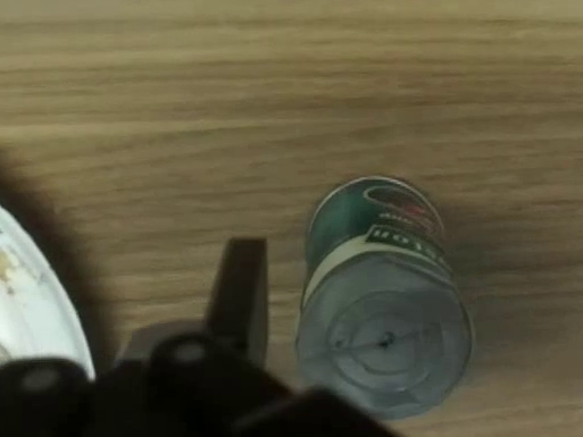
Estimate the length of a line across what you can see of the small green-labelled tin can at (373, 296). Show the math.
Real size: about 4.0 cm
Edge pixels: (302, 289), (464, 306)
Apparent size = sqrt((464 - 302)^2 + (306 - 289)^2) = 163 px
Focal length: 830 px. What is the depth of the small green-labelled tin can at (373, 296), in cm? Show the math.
Depth = focal length * real size / apparent size = 830 * 4.0 / 163 = 20.4 cm
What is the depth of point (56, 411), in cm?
10.1
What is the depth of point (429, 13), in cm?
24.8
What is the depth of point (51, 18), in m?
0.25
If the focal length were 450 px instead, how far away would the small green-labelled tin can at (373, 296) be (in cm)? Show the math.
Depth = focal length * real size / apparent size = 450 * 4.0 / 163 = 11.0 cm
